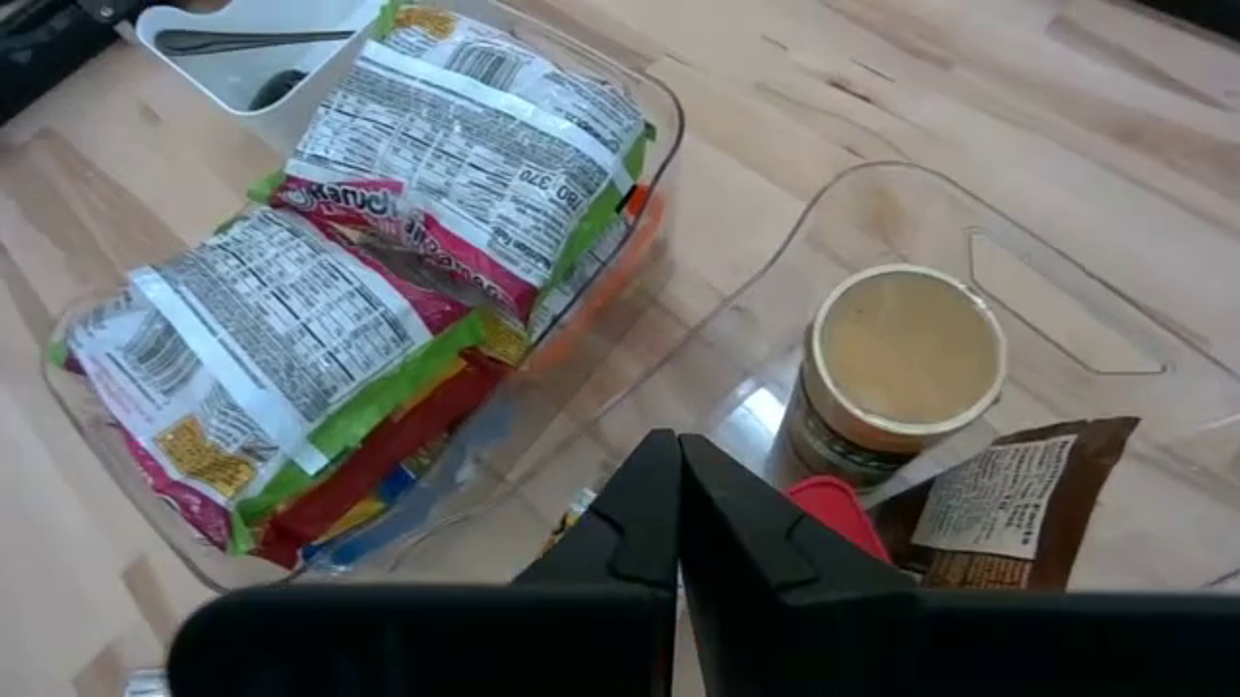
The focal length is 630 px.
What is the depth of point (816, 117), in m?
0.374
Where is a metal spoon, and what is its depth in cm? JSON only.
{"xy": [179, 41], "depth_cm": 38.2}
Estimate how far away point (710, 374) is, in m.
0.323
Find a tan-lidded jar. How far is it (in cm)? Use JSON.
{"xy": [901, 376], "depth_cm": 19.5}
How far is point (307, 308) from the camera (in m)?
0.219
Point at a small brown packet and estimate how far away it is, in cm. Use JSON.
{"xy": [983, 529], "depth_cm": 19.9}
